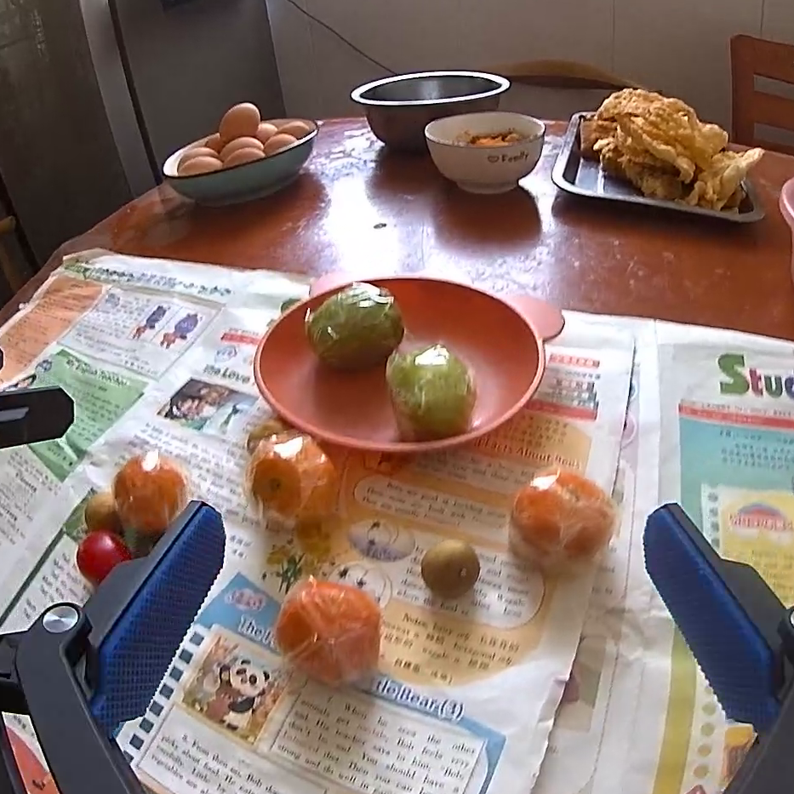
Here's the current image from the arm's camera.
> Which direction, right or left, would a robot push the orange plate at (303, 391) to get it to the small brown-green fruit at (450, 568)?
Right.
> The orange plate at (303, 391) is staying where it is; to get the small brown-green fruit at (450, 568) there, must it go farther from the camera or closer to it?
Farther.
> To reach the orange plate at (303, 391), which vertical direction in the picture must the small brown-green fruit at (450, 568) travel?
Up.
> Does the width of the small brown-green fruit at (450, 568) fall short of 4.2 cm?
Yep.
